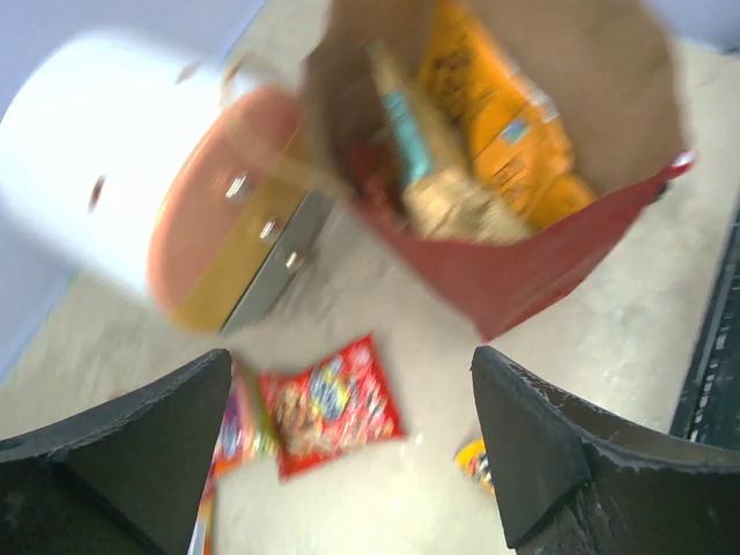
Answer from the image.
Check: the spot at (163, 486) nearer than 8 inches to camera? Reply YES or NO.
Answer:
YES
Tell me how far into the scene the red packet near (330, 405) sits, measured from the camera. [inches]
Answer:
About 18.1 inches
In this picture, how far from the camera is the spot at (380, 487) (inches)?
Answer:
About 18.5 inches
